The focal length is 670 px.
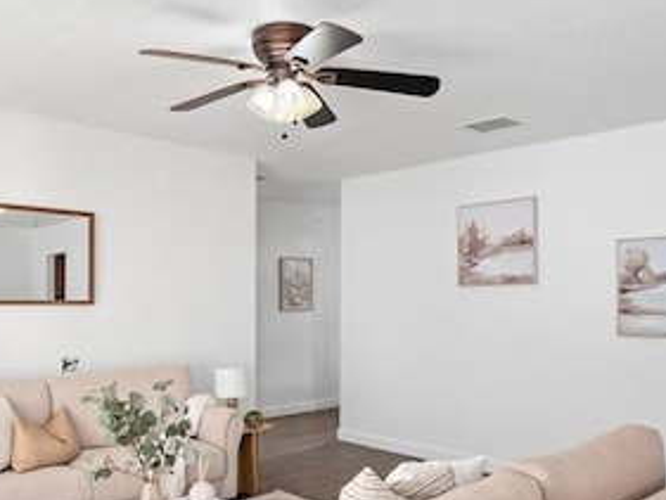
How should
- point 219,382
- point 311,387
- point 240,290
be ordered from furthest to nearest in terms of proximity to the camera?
point 311,387 → point 240,290 → point 219,382

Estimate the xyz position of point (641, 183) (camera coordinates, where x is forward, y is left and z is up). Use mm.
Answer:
(4798, -2045, 427)

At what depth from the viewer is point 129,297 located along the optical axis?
4.76 metres

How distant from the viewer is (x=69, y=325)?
4423mm

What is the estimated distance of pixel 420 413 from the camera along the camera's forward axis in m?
5.84

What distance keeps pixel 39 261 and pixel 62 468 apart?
150 cm

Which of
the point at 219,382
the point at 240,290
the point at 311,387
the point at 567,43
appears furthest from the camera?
the point at 311,387

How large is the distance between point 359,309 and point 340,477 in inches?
72.1

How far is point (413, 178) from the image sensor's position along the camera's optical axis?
6.08 meters

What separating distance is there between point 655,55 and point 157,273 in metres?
3.41

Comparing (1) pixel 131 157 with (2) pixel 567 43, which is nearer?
(2) pixel 567 43

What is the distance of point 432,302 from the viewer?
5.86 m

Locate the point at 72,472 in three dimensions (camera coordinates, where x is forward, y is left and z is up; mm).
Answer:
(3377, 1404, -1196)

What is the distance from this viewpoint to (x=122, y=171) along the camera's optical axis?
4.76 metres

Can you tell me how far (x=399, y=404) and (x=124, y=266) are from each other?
2.76 metres

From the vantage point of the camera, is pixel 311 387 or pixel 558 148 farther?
pixel 311 387

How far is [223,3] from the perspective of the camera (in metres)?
2.73

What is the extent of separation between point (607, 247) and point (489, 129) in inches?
46.2

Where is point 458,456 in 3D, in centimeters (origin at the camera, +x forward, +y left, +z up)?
(550, -100, -170)

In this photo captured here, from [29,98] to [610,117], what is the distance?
367 centimetres

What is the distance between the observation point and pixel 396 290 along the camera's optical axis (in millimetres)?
6127

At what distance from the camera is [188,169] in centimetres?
519

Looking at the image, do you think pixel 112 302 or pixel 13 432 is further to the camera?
pixel 112 302
